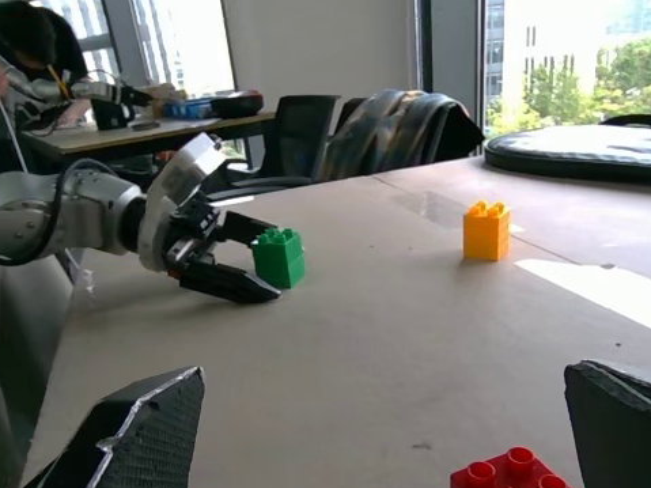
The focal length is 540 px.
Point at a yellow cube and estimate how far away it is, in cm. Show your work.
Pixel: (485, 223)
Endpoints: (464, 231), (508, 231)
Span in the image = 508 - 464 = 44 px
True span: about 3.6 cm
Depth = focal length * true span / span in the image = 540 * 3.6 / 44 = 44.2 cm
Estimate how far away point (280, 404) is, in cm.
29.1
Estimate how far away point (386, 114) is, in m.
0.965
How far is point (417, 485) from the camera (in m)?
0.227
